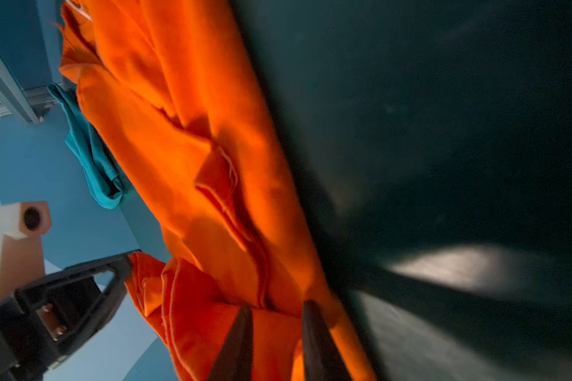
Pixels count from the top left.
gripper-frame vertical shift to the orange cloth located at <155, 9>	9.7 cm up
gripper lateral delta to the orange cloth located at <155, 9>	3.8 cm to the left
TCP advance needed to reach the orange cloth located at <155, 9>	4.1 cm
